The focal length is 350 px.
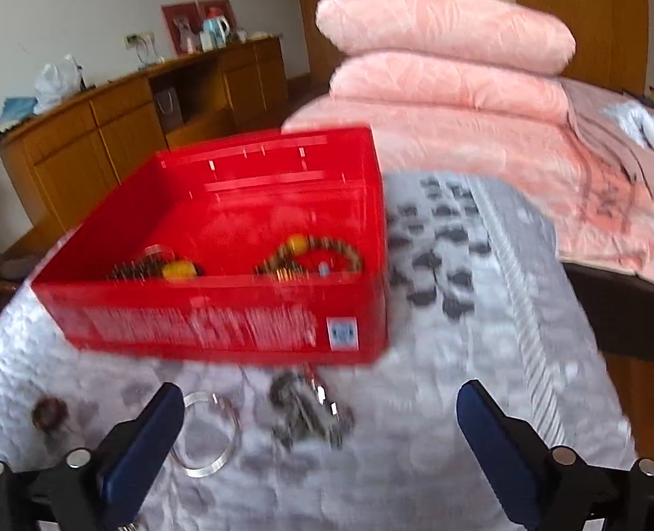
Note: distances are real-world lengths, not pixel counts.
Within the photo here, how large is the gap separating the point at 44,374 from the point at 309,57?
14.113 feet

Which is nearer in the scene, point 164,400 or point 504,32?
point 164,400

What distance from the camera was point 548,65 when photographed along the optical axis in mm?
600

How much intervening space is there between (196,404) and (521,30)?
901mm

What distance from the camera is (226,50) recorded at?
1.942 meters

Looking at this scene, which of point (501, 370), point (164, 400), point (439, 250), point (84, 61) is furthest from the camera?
point (84, 61)

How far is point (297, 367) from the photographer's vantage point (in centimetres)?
19.6

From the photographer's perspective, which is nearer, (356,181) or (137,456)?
(137,456)

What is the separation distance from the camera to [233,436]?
0.166 meters

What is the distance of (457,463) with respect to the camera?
0.140 metres

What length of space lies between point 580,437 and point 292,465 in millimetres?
155

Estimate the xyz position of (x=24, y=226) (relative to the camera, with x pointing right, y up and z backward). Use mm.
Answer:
(-1666, 249, -1371)

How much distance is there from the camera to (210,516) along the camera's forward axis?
13.0 cm

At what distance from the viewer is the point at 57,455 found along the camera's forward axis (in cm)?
15.0

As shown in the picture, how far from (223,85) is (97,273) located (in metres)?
2.196

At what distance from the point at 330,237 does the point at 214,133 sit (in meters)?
1.992

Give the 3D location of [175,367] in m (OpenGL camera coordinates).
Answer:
(-0.099, -0.066, -0.205)

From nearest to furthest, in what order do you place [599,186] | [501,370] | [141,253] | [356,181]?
1. [501,370]
2. [141,253]
3. [356,181]
4. [599,186]

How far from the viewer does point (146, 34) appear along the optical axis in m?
1.771

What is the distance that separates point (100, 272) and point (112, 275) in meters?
0.015

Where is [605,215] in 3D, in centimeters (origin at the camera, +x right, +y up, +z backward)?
(56.6, 11.2, -53.7)

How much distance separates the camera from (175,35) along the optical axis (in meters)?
1.999

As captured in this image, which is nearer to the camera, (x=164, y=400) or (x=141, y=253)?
(x=164, y=400)
